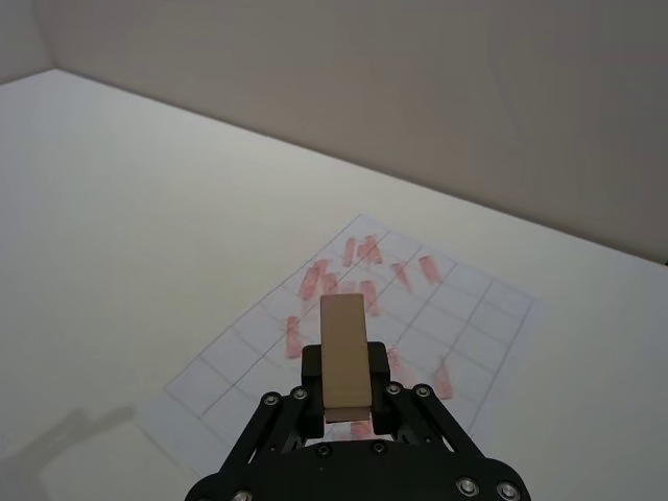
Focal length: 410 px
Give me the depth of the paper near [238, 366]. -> around 31.2 cm
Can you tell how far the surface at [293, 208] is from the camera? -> around 43.6 cm
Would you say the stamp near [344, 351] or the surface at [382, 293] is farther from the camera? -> the surface at [382, 293]
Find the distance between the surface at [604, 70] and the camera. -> around 34.5 cm
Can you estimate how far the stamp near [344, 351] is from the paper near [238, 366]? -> around 17.9 cm
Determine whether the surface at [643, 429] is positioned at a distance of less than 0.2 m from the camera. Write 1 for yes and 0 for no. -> 0
